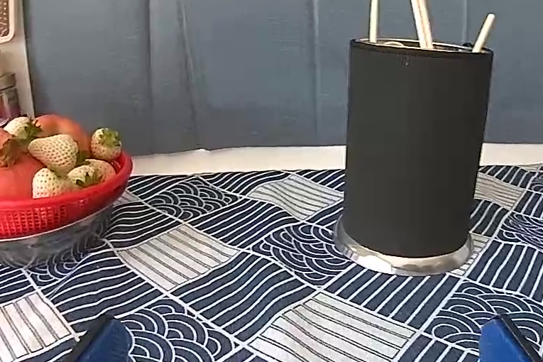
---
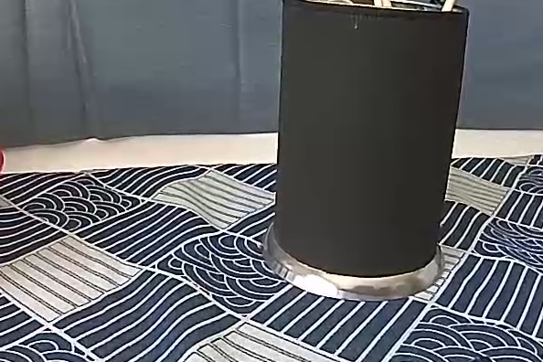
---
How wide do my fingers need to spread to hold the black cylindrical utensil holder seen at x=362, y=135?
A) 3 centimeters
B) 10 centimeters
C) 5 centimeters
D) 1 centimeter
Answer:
B
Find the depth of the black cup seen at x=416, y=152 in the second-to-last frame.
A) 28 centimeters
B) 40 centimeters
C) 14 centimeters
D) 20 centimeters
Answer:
A
